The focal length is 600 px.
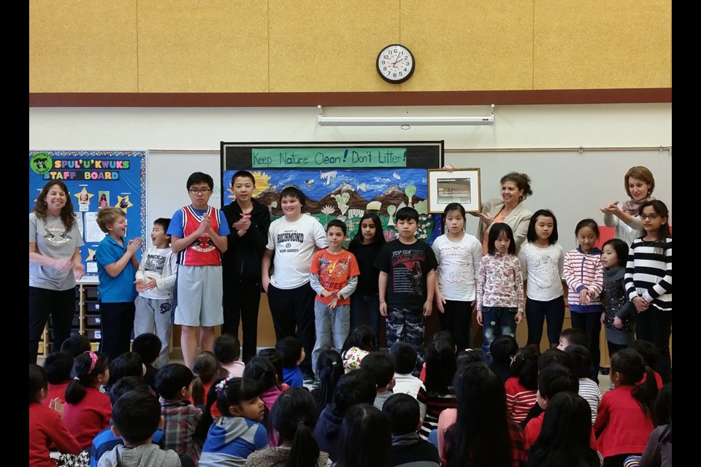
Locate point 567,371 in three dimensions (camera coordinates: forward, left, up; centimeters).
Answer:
(224, -81, -52)

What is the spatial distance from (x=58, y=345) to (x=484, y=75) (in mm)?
3966

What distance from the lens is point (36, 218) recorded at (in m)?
3.90

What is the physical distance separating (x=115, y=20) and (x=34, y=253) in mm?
2536

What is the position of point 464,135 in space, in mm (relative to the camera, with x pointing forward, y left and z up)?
(5508, -1052, 904)

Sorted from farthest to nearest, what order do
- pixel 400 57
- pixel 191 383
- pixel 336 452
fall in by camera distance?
pixel 400 57, pixel 191 383, pixel 336 452

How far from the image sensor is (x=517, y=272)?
14.0ft

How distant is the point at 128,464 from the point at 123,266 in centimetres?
259

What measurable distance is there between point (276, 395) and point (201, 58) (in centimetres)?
380

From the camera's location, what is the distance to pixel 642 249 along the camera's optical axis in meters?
3.73

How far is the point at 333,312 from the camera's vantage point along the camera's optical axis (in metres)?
4.39

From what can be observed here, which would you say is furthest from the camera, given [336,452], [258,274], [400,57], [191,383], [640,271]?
[400,57]

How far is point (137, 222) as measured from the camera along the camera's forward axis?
5617 mm

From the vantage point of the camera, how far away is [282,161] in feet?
17.5

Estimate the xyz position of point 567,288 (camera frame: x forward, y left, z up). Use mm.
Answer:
(4836, -1756, -446)

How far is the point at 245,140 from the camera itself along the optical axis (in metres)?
5.55

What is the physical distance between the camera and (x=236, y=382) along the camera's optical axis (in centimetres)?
211

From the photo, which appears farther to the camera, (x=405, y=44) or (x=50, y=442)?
(x=405, y=44)

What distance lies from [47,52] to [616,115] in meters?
5.20

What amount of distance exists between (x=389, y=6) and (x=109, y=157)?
290 cm

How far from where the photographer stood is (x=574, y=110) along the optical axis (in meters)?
5.48

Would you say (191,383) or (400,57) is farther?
(400,57)

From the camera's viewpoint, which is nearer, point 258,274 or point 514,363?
point 514,363
